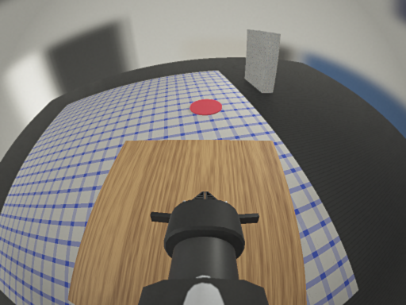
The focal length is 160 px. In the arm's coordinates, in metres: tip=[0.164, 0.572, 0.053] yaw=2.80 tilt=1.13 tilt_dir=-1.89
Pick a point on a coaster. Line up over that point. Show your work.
Coaster: at (205, 107)
Going straight down, the gripper lands at: (206, 215)
Offset right in the picture: about -0.004 m
Offset up in the picture: about 0.320 m
Picture right, in the arm's axes = (cos(yaw), sin(yaw)) = (cos(2.80), sin(2.80)) = (-0.942, 0.335)
Picture up, in the arm's axes = (-sin(yaw), cos(yaw)) = (-0.335, -0.942)
Move = offset right * picture right + offset up * picture up = -0.004 * (-0.942, 0.335) + 0.320 * (-0.335, -0.942) = (-0.103, -0.303) m
Target = tip + move = (0.164, 0.572) + (-0.103, -0.303) = (0.061, 0.269) m
Distance to move = sqrt((-0.103)^2 + (-0.303)^2) = 0.320 m
Lined up before the move (within 0.02 m)? 0.320 >= 0.02, so no
